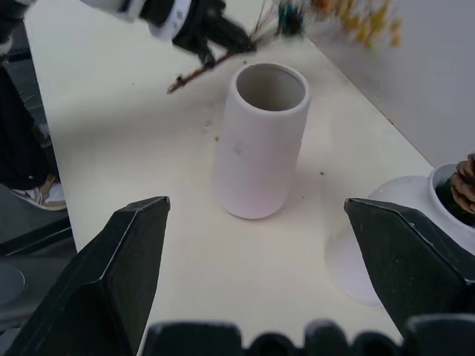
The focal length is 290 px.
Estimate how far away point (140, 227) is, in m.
0.075
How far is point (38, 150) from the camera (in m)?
0.920
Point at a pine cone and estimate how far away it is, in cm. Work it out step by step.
Position in the image: (462, 179)
Edges: (462, 161), (462, 208)
Size in pixels = 208 − 161 = 47 px
Physical size ≈ 2.6 cm
Distance = focal length × physical size ÷ size in pixels = 290 × 2.6 ÷ 47 = 16.0 cm
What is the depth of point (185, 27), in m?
0.271
